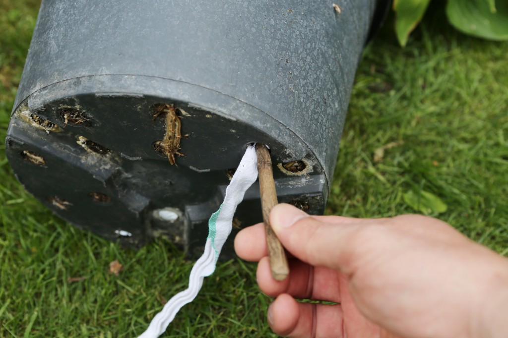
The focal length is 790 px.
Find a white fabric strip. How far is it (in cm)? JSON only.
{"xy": [211, 245], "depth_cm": 58.2}
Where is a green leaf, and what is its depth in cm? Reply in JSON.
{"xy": [424, 202], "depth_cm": 77.6}
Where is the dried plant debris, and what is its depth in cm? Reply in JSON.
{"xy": [170, 131], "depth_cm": 54.7}
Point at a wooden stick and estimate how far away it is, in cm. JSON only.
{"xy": [266, 207], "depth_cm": 54.4}
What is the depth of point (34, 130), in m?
0.60
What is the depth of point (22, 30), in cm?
90.6
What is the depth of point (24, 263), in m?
0.71
